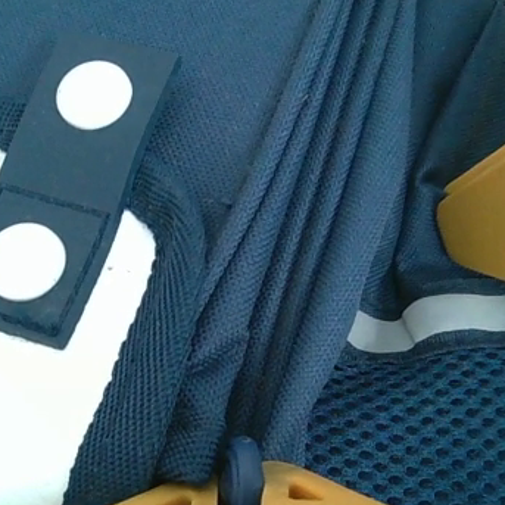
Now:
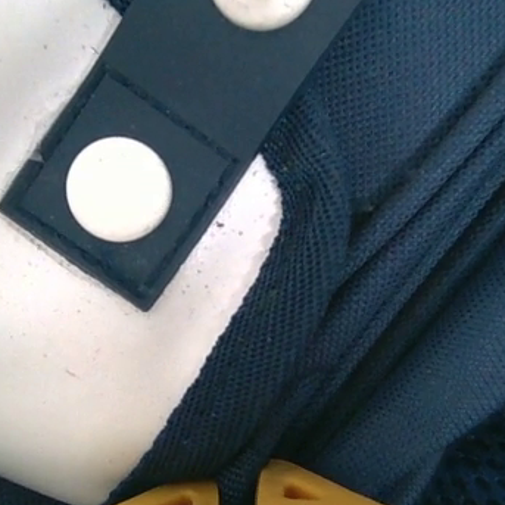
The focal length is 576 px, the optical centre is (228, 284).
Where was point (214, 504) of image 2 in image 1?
on the gripper
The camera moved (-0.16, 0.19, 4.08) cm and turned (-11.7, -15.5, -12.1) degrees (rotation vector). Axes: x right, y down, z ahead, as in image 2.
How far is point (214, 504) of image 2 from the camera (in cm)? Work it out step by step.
Same point in image 1: it moves with the camera, so can't triangulate
Depth ≈ 7.6 cm
